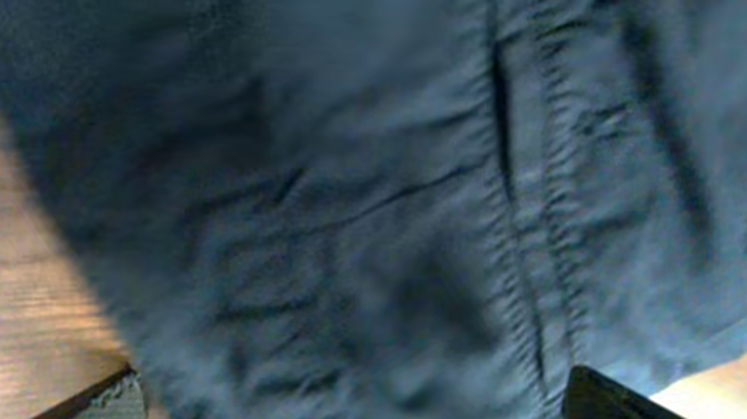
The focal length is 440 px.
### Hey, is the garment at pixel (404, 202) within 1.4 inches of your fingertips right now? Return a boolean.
false

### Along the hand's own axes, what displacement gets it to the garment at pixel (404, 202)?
0.5 inches to the right, 1.1 inches up, 1.7 inches forward

